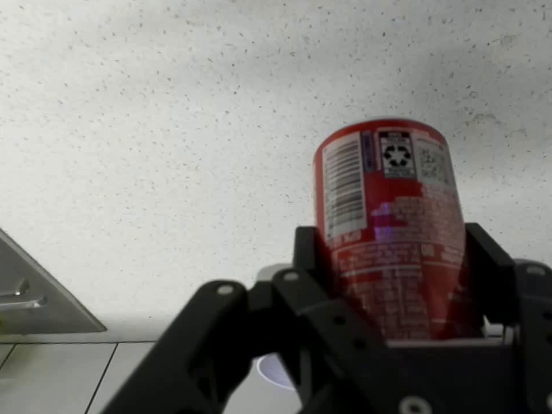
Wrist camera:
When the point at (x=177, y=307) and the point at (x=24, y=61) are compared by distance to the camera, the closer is the point at (x=24, y=61).
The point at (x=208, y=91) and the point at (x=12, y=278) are 52.0 centimetres apart.
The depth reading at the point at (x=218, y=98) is 33.8 centimetres.
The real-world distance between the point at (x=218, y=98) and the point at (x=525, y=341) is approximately 29.7 centimetres.
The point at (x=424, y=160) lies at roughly 14.4 centimetres from the camera.
